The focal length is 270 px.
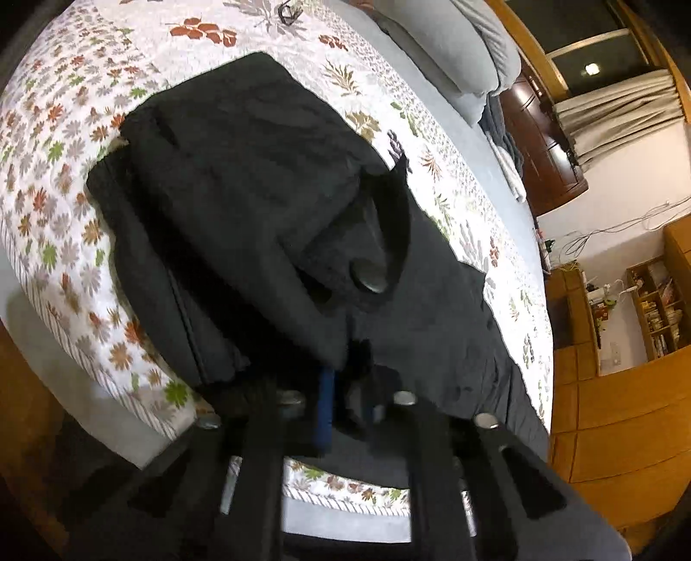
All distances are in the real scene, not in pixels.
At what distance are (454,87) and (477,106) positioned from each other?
0.511 ft

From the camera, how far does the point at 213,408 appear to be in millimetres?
111

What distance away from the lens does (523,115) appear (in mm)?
1271

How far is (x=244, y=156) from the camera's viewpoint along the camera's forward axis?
0.368 ft

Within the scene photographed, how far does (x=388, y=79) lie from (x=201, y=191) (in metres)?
0.613

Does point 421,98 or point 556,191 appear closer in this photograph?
point 421,98

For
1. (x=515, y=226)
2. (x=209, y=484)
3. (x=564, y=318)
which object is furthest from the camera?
(x=564, y=318)

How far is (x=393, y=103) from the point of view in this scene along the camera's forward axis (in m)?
0.431

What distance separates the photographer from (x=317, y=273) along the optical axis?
12.7cm

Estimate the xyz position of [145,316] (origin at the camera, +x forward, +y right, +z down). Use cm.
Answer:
(9.4, -9.1, 1.5)

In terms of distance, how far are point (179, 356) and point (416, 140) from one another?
1.709ft

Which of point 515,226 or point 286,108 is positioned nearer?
point 286,108

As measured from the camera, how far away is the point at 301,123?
13.9 centimetres

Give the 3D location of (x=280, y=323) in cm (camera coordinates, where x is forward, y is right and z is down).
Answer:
(10.6, -2.7, 1.6)

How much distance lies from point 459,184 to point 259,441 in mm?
650

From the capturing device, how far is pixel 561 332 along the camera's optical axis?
1713mm

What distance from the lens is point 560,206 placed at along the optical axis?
1573 mm
